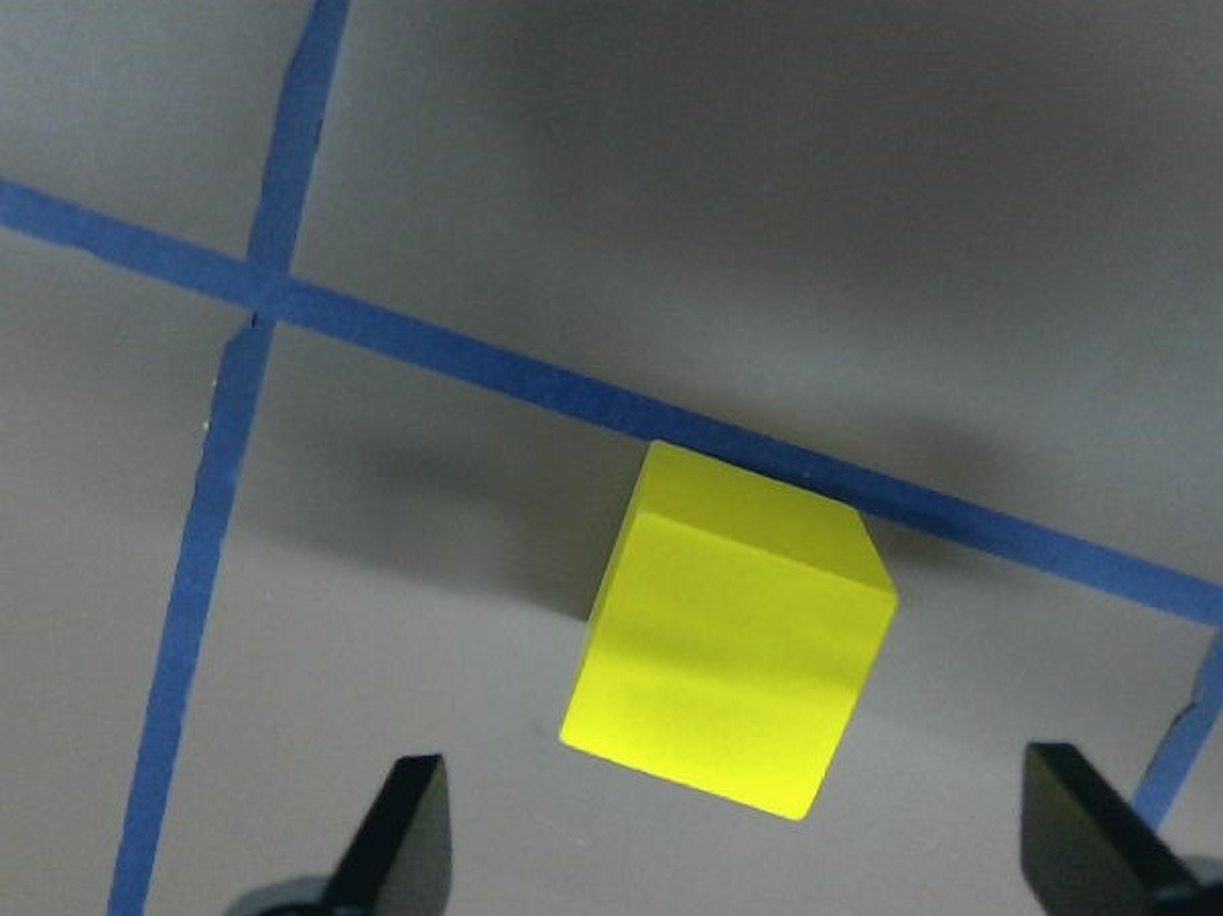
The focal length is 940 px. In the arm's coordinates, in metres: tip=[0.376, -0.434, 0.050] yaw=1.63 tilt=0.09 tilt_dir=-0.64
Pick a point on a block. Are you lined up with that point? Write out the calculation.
Block: at (746, 600)
Spot straight below the gripper: (727, 737)
Error right in the image ≈ 0.004 m
Error up in the image ≈ 0.026 m
Image right, in the arm's axes = (cos(yaw), sin(yaw)) = (cos(1.63), sin(1.63)) = (-0.059, 0.998)
Image up, in the arm's axes = (-sin(yaw), cos(yaw)) = (-0.998, -0.059)
Move = error right × image right + error up × image up = 0.004 × (-0.059, 0.998) + 0.026 × (-0.998, -0.059) = (-0.026, 0.002) m
Target = tip + move = (0.376, -0.434) + (-0.026, 0.002) = (0.350, -0.432) m
Distance to move = √((-0.026)² + 0.002²) = 0.026 m
Lined up (within 0.02 m)? 0.026 ≥ 0.02, so no
